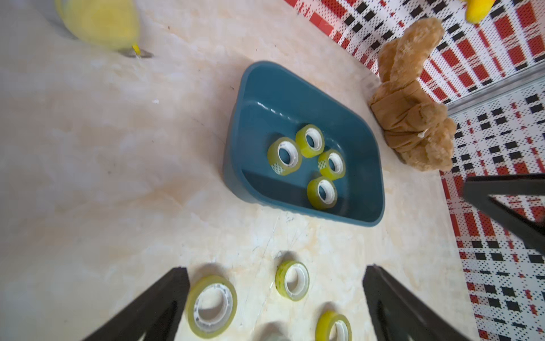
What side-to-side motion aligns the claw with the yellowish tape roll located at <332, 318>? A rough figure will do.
7 cm to the right.

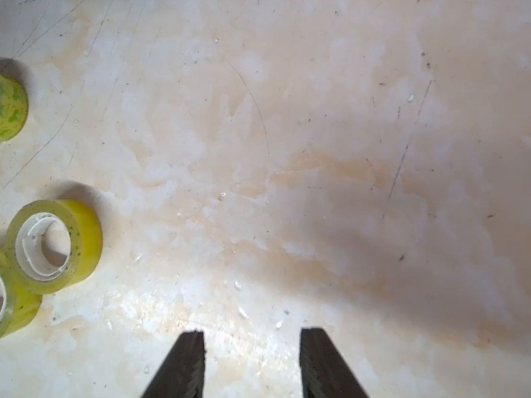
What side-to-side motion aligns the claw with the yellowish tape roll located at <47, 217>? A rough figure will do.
11 cm to the left.

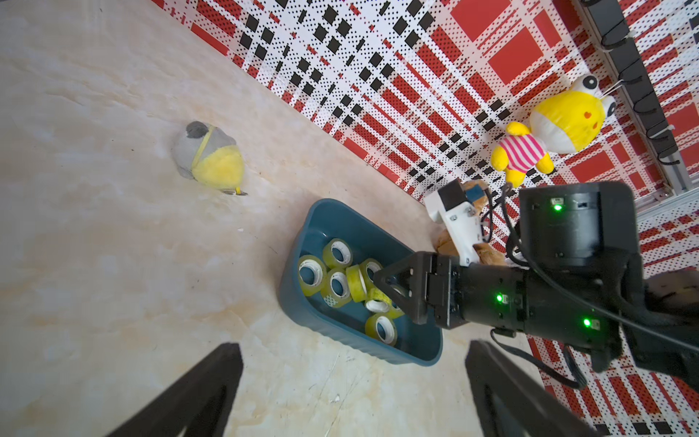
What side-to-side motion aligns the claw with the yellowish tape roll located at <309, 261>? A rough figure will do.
6 cm to the left.

